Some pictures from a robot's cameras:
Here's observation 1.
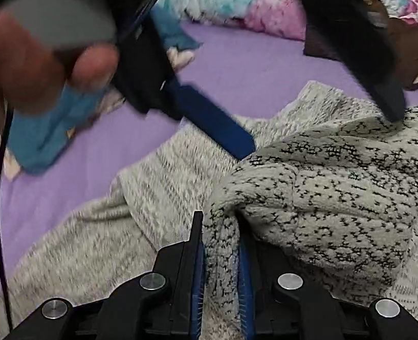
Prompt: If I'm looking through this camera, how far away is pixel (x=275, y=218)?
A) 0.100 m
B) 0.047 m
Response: A

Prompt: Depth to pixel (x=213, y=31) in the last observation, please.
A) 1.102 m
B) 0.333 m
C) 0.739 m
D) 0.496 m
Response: A

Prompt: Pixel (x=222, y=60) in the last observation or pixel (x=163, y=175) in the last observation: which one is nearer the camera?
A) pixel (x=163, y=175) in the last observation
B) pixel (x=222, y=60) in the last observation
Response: A

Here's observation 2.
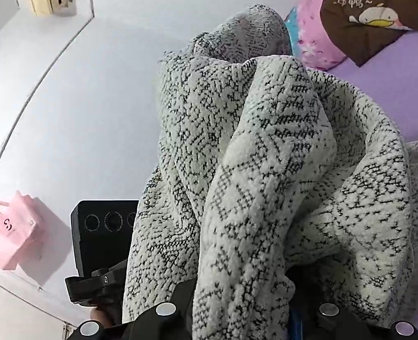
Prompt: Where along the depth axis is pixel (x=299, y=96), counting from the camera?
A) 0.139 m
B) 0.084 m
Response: B

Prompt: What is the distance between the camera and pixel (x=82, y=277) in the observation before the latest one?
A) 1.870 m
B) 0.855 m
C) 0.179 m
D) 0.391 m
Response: D

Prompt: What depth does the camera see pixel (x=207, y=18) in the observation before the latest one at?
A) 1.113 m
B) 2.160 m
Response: A

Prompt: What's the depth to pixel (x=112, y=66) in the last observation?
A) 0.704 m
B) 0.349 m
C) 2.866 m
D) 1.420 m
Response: D

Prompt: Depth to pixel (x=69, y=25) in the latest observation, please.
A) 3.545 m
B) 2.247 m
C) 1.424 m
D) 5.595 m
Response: C

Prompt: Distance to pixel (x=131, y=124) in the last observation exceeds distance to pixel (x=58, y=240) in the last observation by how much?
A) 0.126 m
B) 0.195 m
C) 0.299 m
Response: C

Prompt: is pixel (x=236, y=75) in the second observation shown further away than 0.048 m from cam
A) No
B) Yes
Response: B

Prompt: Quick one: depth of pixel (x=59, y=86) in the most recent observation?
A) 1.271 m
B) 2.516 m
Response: A

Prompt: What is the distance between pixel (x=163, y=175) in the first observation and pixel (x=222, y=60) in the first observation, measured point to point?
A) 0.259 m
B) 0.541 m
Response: B

